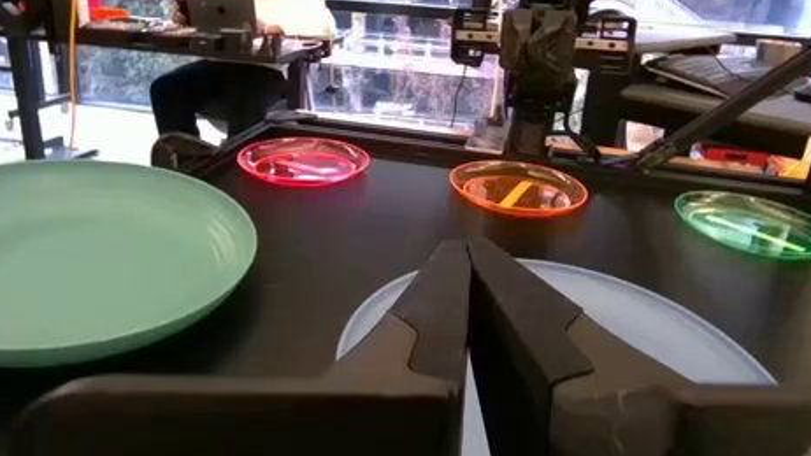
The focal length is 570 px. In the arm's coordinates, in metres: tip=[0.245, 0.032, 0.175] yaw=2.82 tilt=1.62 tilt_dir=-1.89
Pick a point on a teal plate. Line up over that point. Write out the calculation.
Teal plate: pixel (30, 263)
Where the gripper would land: below the picture
Error right in the picture ≈ -0.274 m
Error up in the picture ≈ 0.272 m
Picture right, in the arm's axes = (cos(yaw), sin(yaw)) = (cos(2.82), sin(2.82)) = (-0.949, 0.316)
Picture up, in the arm's axes = (-sin(yaw), cos(yaw)) = (-0.316, -0.949)
Move = error right · picture right + error up · picture up = -0.274 · (-0.949, 0.316) + 0.272 · (-0.316, -0.949) = (0.174, -0.345) m
New position = tip + move = (0.245, 0.032) + (0.174, -0.345) = (0.419, -0.313) m
Distance to move = √(0.174² + (-0.345)²) = 0.386 m
Lined up before the move (within 0.02 m)? 0.386 ≥ 0.02, so no
